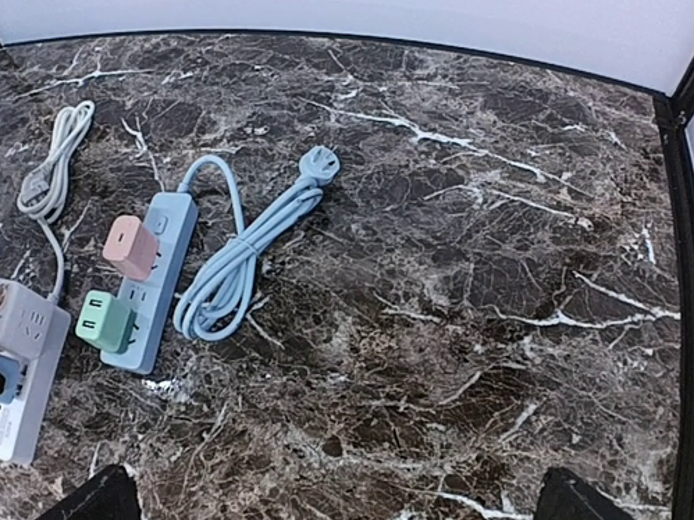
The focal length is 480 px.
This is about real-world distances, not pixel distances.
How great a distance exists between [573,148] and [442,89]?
0.159m

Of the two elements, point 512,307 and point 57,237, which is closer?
point 512,307

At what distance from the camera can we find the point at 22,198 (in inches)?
17.24

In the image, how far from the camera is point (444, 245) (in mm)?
420

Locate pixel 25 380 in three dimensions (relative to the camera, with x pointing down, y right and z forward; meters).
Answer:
(0.110, -0.292, 0.357)

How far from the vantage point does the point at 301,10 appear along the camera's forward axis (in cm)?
57.1

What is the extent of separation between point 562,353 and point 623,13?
1.317 feet

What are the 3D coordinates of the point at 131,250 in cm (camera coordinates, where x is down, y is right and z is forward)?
(-0.7, -17.7, 36.5)

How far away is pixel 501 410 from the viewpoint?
351mm

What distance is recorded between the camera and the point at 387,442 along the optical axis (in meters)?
0.348

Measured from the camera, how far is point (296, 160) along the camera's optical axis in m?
0.475

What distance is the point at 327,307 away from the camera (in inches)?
15.84

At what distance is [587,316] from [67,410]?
477 millimetres

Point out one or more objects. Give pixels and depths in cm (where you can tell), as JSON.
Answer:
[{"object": "socket", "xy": [20, 328], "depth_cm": 33.5}, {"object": "pink adapter", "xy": [130, 249], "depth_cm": 36.3}, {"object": "green adapter", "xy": [107, 320], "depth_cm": 33.8}, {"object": "white cable", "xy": [53, 168]}, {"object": "light blue power strip", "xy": [157, 278], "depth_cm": 39.6}]

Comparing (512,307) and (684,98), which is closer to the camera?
(512,307)

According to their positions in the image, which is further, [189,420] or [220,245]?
[220,245]

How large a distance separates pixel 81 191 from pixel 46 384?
22.6 centimetres

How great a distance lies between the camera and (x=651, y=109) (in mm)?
479
